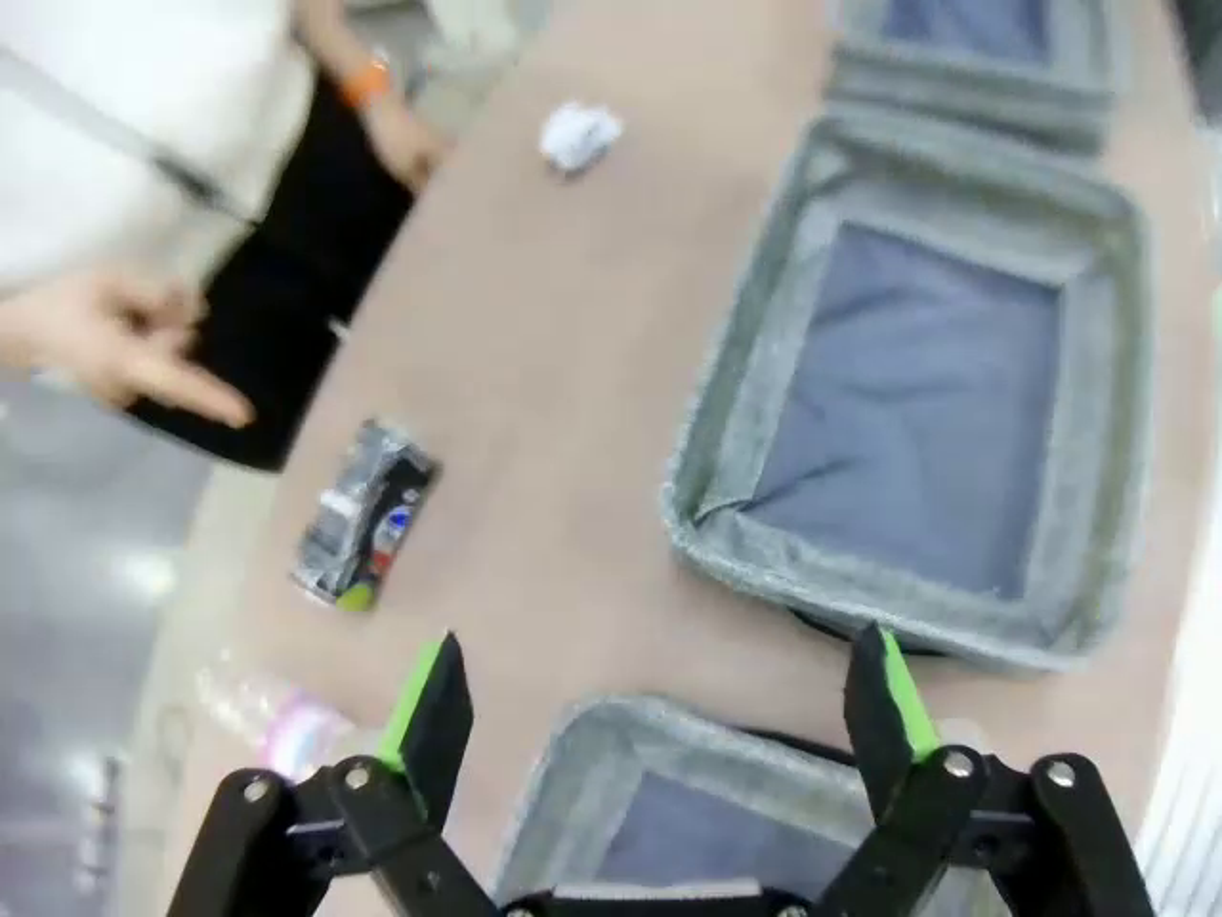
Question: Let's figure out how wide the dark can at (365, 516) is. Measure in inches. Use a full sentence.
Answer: The true width of the dark can at (365, 516) is 2.3 inches.

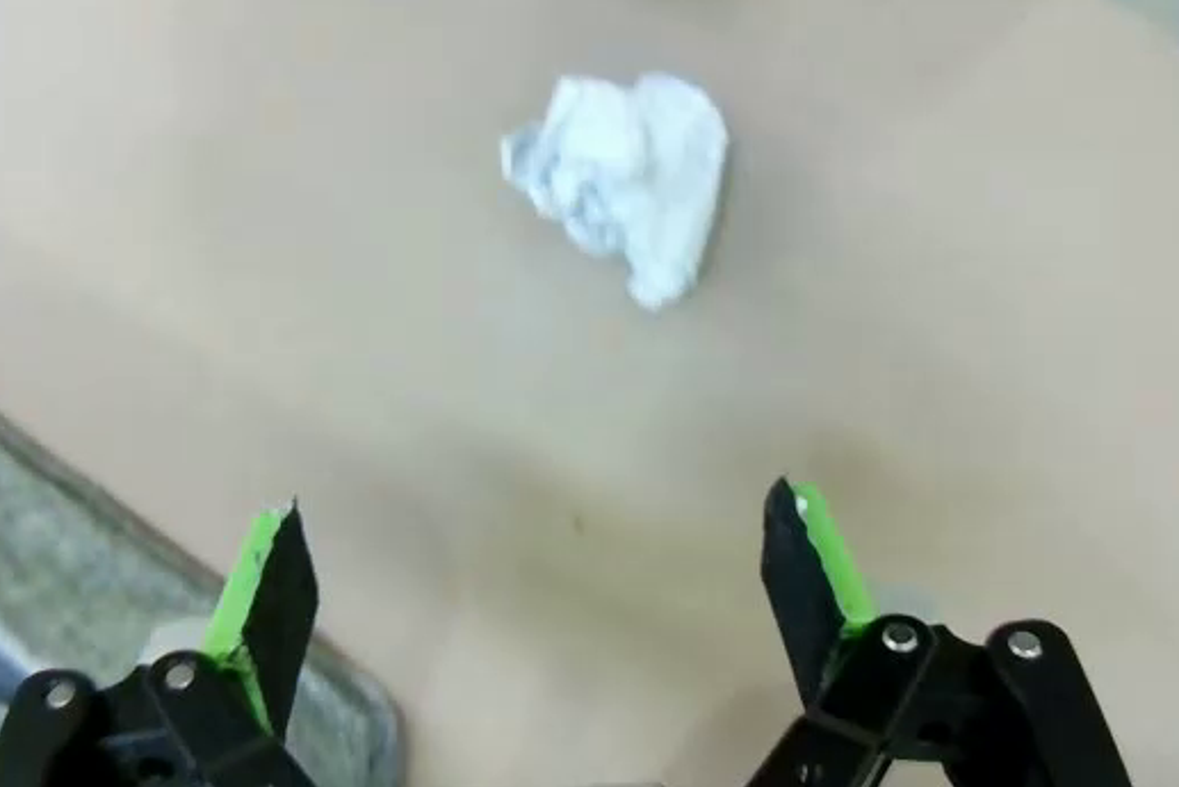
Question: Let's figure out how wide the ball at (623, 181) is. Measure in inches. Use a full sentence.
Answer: The true width of the ball at (623, 181) is 2.1 inches.

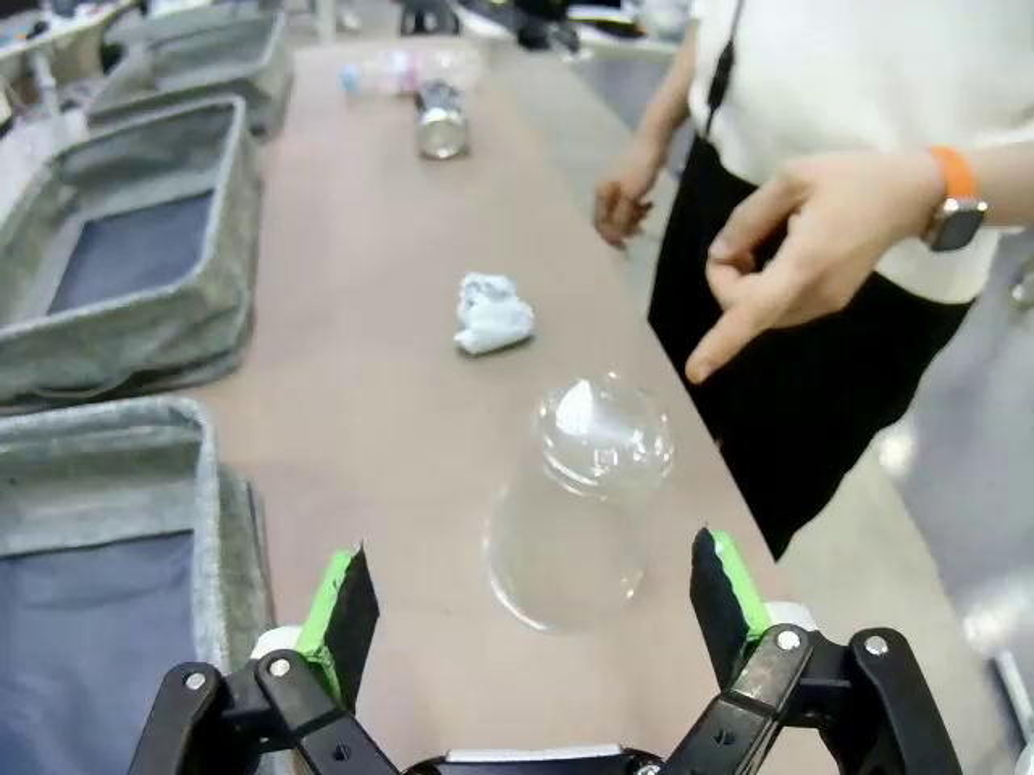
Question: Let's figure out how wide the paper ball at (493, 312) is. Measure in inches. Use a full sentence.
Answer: The true width of the paper ball at (493, 312) is 1.9 inches.

